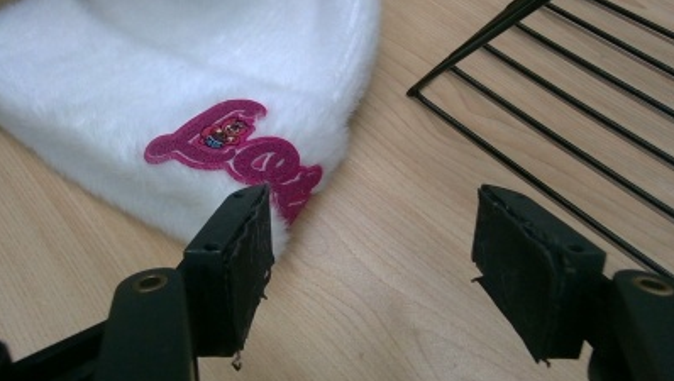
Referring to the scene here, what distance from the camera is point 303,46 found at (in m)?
0.206

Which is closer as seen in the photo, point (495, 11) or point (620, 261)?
point (620, 261)

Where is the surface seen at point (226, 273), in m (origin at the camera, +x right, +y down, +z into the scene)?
(-0.020, 0.015, 0.066)

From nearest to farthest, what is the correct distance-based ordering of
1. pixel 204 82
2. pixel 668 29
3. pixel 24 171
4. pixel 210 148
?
pixel 210 148, pixel 204 82, pixel 24 171, pixel 668 29

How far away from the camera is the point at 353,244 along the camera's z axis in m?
0.177

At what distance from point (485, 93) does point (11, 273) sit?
0.865ft

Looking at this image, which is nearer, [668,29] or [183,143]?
[183,143]

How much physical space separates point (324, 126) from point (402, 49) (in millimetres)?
99

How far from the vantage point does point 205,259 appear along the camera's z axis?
0.217 ft

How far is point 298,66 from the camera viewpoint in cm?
19.7

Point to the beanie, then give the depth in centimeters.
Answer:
[193, 51], 21.0 centimeters

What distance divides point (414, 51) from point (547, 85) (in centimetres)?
8.2

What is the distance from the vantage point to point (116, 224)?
0.603ft

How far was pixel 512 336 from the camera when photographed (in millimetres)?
158

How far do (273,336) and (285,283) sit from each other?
23 millimetres

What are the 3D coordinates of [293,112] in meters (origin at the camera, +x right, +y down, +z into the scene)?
(-0.019, -0.035, 0.165)

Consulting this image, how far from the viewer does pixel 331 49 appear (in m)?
0.198

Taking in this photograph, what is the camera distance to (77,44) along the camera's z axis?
0.197 meters
